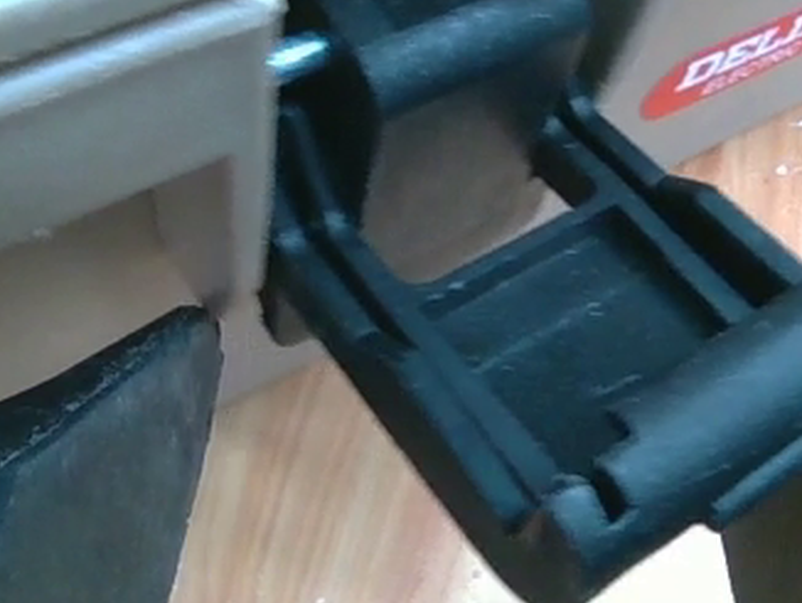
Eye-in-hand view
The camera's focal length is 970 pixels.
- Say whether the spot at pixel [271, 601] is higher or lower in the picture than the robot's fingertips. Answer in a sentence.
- In the picture, the spot at pixel [271, 601] appears lower than the robot's fingertips.
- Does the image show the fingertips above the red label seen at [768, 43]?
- No.
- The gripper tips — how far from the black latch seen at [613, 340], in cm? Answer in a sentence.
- The distance separating the black latch seen at [613, 340] from the fingertips is 4.7 cm.
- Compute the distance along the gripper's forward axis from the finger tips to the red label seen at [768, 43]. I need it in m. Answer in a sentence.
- The forward offset of the red label seen at [768, 43] from the gripper's fingertips along the gripper's axis is 0.103 m.
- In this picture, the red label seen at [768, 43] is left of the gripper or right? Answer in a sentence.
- To line up with the red label seen at [768, 43], the gripper must shift right.
